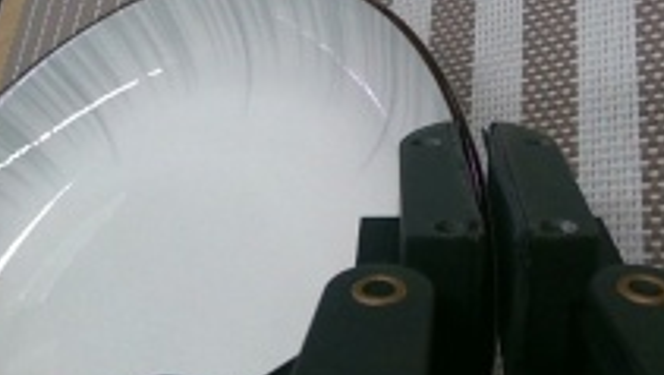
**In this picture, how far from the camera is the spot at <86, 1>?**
25.9 centimeters

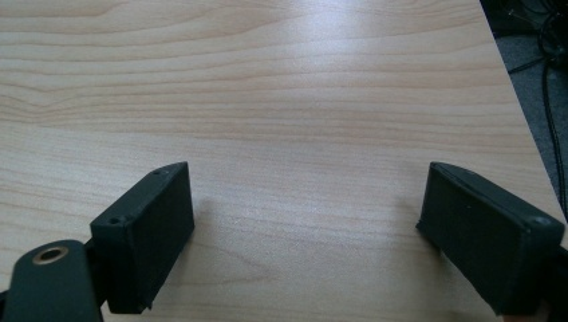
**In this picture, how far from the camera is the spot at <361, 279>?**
9.4 centimeters

